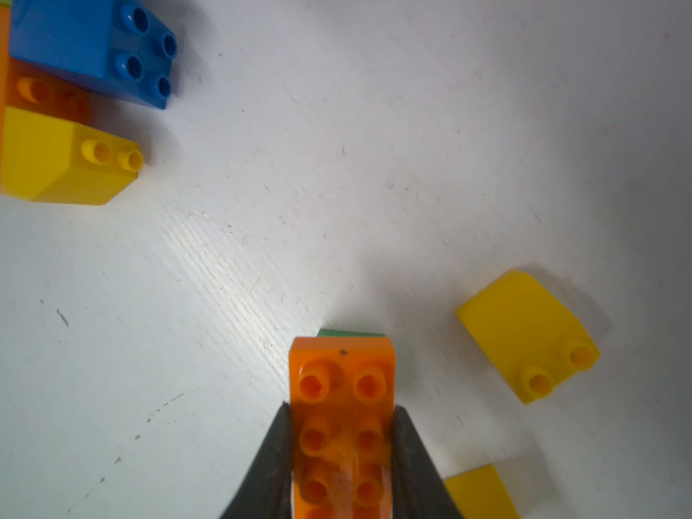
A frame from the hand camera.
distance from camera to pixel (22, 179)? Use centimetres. 10.9
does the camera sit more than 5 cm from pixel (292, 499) yes
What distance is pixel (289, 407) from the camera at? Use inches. 3.5
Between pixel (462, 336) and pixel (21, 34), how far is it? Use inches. 8.1
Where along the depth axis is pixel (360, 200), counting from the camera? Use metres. 0.130
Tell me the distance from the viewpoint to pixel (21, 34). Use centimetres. 10.1
